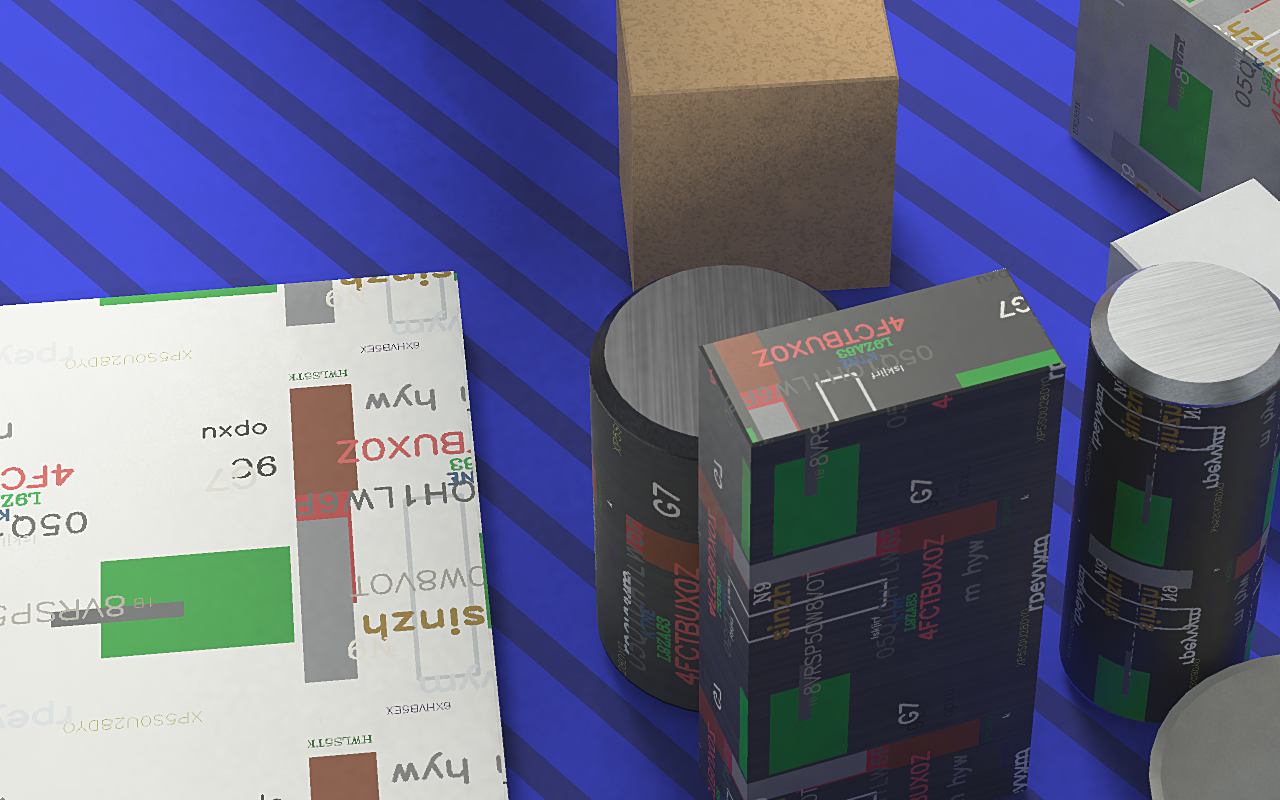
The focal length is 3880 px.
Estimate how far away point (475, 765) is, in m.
1.043
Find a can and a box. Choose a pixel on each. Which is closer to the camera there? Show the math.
Can: at (1171, 485), depth ≈ 100.6 cm
Box: at (758, 137), depth ≈ 115.5 cm
Comparison: 100.6 < 115.5
Closer: can
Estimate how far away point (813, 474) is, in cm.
94.2
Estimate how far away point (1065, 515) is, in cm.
113.5
